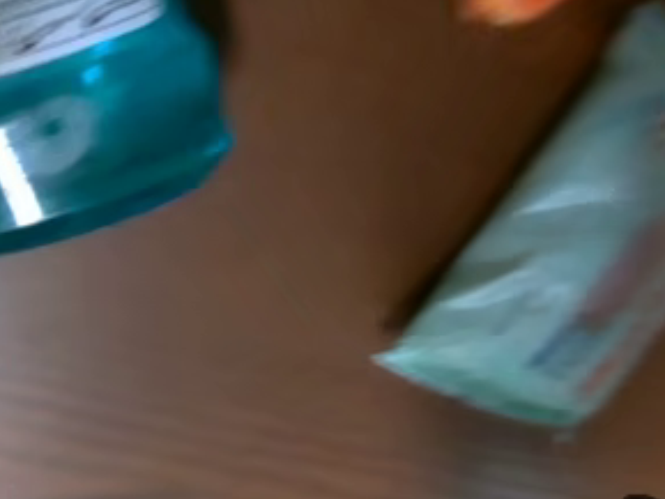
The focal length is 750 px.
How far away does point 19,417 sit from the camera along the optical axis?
8.48 inches

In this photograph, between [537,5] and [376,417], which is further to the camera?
[376,417]

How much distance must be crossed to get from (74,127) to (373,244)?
114 mm

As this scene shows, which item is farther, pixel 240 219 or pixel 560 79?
pixel 560 79

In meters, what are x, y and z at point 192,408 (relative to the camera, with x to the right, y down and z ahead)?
(-0.046, 0.052, 0.238)

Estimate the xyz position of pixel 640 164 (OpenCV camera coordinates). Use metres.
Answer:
(0.085, -0.023, 0.228)

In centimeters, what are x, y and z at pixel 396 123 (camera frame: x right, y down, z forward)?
(1.7, -3.6, 22.1)

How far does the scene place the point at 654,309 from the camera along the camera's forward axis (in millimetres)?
251

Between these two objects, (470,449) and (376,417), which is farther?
(470,449)

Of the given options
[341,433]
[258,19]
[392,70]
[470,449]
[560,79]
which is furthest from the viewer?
[470,449]

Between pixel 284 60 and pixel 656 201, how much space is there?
115 mm

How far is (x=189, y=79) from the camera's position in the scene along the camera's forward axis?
15.5cm

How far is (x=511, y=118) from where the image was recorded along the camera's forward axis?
0.235 metres

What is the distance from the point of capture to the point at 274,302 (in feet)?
0.762

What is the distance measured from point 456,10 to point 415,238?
6.7 centimetres

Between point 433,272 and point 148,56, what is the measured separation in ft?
0.433

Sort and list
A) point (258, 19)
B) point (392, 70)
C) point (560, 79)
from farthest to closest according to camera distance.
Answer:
point (560, 79)
point (392, 70)
point (258, 19)

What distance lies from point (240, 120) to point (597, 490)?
24.1cm

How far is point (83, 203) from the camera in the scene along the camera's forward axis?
6.00 inches

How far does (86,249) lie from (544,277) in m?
0.133

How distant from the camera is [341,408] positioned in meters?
0.262

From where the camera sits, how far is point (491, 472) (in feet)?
1.007

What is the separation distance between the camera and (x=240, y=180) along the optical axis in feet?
0.690
